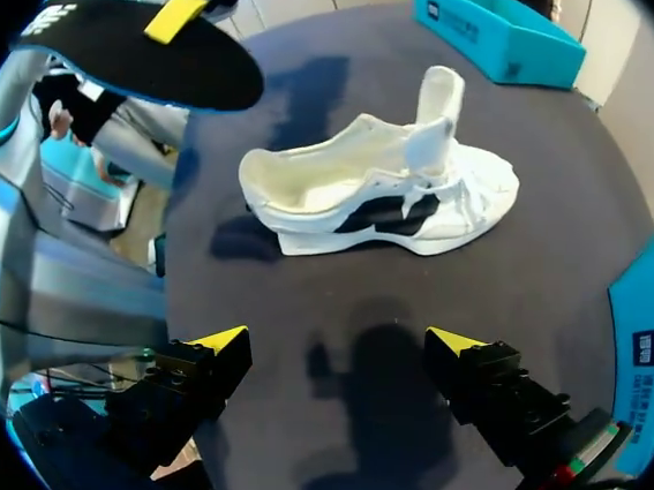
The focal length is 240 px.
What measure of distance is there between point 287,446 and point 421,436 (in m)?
0.15

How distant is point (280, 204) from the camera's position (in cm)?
20.3

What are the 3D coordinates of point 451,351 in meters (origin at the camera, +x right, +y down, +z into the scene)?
(0.050, 0.043, 0.083)

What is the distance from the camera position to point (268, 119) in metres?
0.37

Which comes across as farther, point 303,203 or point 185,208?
point 185,208

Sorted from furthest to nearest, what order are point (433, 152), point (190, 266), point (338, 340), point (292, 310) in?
1. point (190, 266)
2. point (292, 310)
3. point (338, 340)
4. point (433, 152)

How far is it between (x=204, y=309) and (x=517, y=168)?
0.47 meters

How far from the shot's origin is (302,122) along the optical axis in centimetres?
35.0

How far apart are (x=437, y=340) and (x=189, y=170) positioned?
1.484ft

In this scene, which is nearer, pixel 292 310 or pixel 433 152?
pixel 433 152

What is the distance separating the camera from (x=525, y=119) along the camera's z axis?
26.8 cm

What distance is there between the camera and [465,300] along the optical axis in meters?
0.22

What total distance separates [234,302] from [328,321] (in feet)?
0.39

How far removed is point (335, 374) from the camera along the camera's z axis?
0.755 ft

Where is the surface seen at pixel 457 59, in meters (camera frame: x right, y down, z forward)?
(0.267, -0.390, 0.341)

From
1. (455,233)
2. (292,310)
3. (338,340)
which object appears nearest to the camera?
(455,233)

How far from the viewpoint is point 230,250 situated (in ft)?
1.00

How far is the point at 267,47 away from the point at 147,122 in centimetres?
72.7

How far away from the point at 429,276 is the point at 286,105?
0.36 meters

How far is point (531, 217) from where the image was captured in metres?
0.23

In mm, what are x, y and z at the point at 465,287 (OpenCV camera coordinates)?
(147, 46, 227)

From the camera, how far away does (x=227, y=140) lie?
1.247 feet

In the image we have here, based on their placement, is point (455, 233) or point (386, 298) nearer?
point (455, 233)
